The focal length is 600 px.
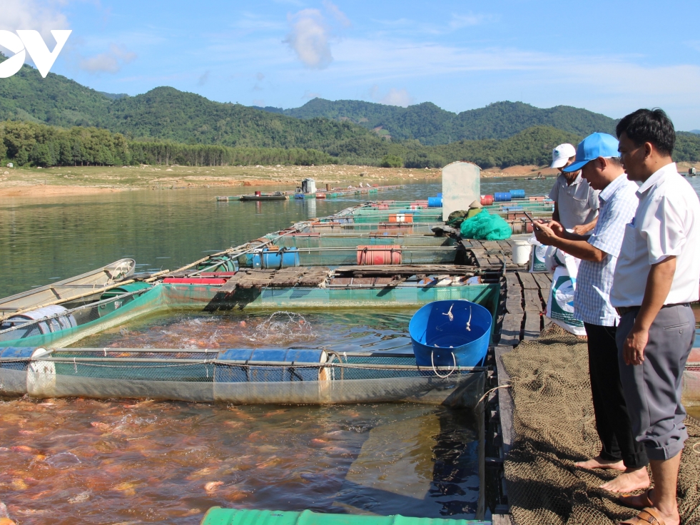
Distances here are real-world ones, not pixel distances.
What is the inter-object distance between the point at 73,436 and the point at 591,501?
5.74 m

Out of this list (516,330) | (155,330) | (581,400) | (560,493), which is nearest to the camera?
(560,493)

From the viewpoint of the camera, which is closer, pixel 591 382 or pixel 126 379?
pixel 591 382

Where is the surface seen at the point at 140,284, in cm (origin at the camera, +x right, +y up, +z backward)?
(-471, -49, -1333)

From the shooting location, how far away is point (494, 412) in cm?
533

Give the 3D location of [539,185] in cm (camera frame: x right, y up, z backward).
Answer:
(2244, 911, -7209)

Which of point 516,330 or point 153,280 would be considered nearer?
point 516,330

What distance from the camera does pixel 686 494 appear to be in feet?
11.1

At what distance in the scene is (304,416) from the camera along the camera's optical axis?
7.23 metres

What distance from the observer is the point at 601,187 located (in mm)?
4233

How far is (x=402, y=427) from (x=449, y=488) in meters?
1.31

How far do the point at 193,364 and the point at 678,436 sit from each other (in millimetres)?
5885

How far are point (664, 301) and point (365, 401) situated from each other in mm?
4895

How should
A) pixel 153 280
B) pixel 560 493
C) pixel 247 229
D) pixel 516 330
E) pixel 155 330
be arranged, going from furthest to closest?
pixel 247 229 → pixel 153 280 → pixel 155 330 → pixel 516 330 → pixel 560 493

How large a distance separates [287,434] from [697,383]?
4551mm

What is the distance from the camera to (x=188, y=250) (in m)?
22.8

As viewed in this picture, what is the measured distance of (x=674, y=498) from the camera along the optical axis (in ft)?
10.3

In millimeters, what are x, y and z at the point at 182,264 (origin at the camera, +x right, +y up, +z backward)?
(-5608, -85, -19845)

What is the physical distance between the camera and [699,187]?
61.0 metres

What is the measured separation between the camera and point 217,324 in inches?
479

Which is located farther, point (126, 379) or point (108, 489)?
point (126, 379)

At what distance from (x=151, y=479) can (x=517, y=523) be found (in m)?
3.82

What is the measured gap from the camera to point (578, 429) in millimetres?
4615
